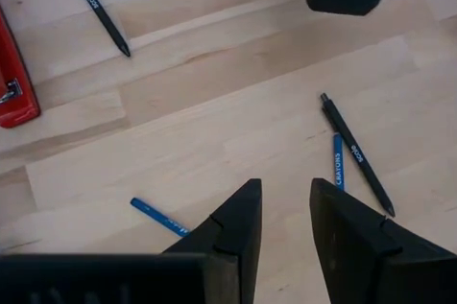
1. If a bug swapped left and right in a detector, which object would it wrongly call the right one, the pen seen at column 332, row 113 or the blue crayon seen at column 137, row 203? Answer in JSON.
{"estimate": "the blue crayon"}
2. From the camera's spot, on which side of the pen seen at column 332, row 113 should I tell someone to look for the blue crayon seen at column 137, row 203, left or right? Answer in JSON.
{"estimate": "left"}
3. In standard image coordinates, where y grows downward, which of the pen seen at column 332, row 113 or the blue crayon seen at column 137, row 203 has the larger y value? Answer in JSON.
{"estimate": "the blue crayon"}
